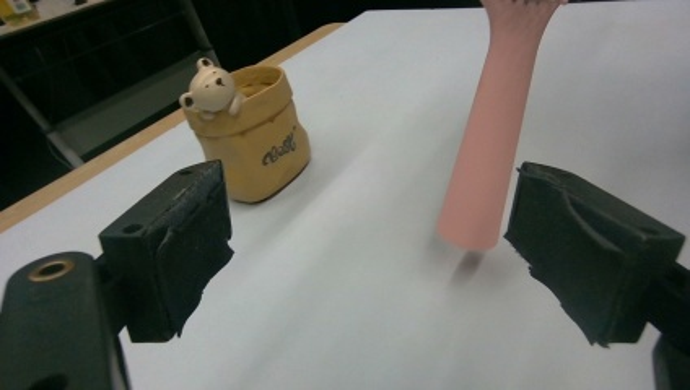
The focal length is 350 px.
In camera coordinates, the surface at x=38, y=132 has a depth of one hundred thirty-one centimetres.
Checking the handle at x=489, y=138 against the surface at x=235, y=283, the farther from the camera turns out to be the surface at x=235, y=283.
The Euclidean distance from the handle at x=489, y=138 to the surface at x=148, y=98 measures one hundred seventy-six centimetres.
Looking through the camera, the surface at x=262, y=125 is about twenty-four centimetres away.
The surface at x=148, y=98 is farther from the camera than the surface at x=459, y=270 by one hundred forty centimetres.
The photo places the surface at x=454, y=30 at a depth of forty-eight centimetres.
